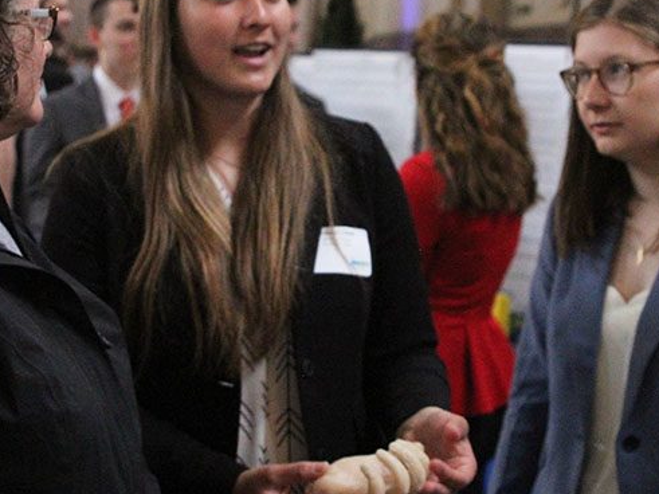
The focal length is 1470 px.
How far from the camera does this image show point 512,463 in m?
2.59

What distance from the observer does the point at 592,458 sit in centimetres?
243

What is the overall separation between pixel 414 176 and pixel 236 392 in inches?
70.8

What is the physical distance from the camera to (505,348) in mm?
4169

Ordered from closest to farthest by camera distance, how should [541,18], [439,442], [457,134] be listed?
1. [439,442]
2. [457,134]
3. [541,18]

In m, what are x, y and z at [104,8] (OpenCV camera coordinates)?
(-0.91, -0.96, 5.93)

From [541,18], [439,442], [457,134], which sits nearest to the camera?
[439,442]

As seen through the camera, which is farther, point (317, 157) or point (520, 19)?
point (520, 19)

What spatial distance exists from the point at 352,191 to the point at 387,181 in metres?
0.07

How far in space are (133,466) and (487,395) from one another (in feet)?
8.43

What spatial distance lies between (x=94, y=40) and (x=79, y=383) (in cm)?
508

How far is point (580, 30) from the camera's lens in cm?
252

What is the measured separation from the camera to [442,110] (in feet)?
13.1

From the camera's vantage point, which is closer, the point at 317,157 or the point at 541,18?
the point at 317,157

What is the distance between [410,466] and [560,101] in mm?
3539

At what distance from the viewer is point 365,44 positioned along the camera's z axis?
12.6 meters

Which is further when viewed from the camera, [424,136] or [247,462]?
[424,136]

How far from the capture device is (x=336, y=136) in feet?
7.81

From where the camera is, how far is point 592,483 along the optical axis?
242 centimetres

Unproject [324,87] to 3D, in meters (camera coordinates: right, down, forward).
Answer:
(-0.02, -0.73, 6.73)

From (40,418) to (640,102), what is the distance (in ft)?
4.30

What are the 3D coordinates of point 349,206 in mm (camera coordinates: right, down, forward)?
(32, -64, 2316)

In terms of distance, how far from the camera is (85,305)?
158cm
